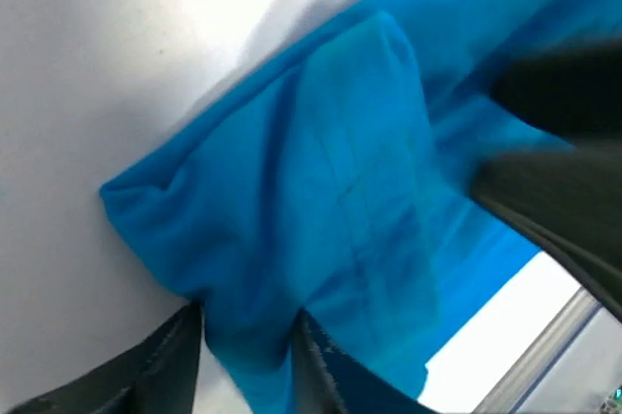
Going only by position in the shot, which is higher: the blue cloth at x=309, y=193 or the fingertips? the blue cloth at x=309, y=193
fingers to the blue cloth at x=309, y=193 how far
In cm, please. 4.4 cm
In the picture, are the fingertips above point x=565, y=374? yes
